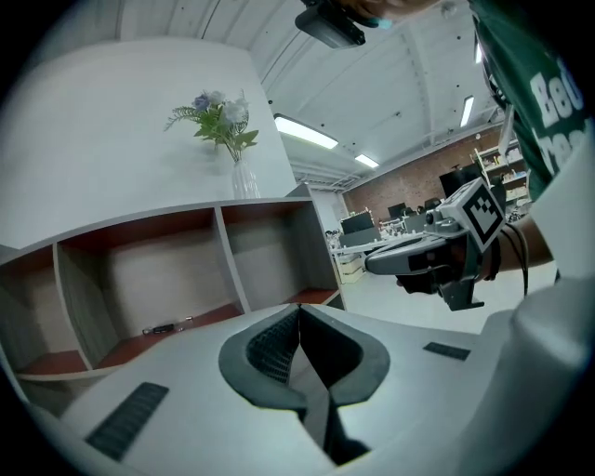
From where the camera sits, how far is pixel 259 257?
1.325ft

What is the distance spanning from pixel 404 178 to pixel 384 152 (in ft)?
3.77

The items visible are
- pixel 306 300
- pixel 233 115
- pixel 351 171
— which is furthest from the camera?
pixel 351 171

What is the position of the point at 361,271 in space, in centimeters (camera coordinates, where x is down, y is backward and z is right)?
(80.4, -307.2, 148.2)

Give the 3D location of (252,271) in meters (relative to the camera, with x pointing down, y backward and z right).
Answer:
(0.097, -0.381, -0.128)

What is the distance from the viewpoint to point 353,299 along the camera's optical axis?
2125 mm

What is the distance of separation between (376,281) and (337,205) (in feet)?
9.95

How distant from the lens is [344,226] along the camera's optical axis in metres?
2.65

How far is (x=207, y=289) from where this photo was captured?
0.30m

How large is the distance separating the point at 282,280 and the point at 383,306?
6.144 ft

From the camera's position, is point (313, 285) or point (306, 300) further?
point (313, 285)

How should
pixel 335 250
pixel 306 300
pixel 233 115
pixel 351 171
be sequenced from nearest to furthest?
pixel 233 115
pixel 306 300
pixel 335 250
pixel 351 171

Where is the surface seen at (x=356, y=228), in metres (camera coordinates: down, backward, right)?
(-0.156, -2.476, 1.084)

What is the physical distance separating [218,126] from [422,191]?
5.22m

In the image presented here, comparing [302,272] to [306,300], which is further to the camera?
[302,272]

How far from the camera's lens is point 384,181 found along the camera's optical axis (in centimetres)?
409.4

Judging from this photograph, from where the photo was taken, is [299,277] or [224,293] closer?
[224,293]

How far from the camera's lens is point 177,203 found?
0.965 feet

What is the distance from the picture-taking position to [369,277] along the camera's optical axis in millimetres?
2777

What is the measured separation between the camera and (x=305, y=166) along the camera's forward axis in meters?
3.12

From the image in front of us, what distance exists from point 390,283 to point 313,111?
309.9 centimetres

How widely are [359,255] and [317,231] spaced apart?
313.0 cm

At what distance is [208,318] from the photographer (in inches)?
9.95
